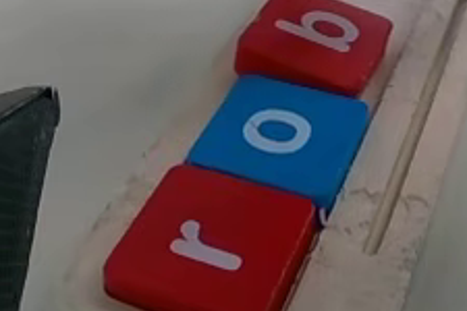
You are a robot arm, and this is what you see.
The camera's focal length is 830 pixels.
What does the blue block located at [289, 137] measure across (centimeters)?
4
